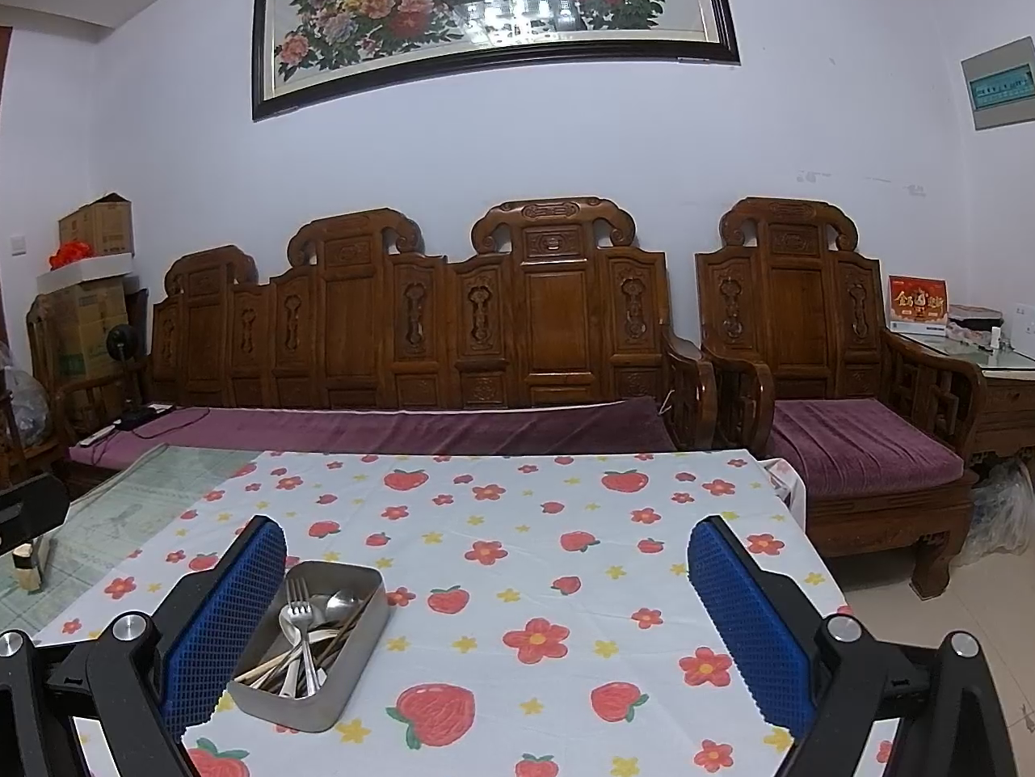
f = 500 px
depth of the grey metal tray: 35.4 cm
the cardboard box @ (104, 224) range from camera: 170.4 cm
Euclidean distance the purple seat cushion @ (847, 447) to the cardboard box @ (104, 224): 286.5 cm
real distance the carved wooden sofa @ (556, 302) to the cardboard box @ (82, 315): 191.7 cm
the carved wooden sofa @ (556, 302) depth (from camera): 153.4 cm
